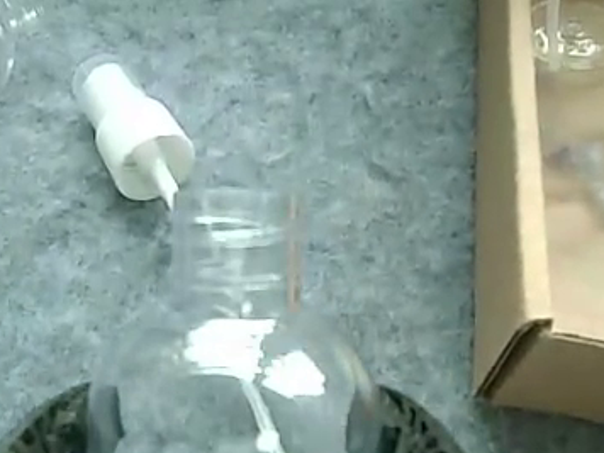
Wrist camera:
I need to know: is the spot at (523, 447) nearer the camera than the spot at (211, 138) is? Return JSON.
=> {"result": true}
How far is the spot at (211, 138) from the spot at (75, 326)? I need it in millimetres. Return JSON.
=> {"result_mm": 68}
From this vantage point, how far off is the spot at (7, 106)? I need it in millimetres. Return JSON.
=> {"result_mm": 226}
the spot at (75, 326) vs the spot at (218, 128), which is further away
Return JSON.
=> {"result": "spot at (218, 128)"}
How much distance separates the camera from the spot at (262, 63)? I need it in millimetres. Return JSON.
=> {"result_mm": 238}
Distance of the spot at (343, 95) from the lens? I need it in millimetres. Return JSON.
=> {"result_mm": 232}
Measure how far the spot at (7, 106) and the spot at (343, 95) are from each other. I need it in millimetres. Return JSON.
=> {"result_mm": 101}
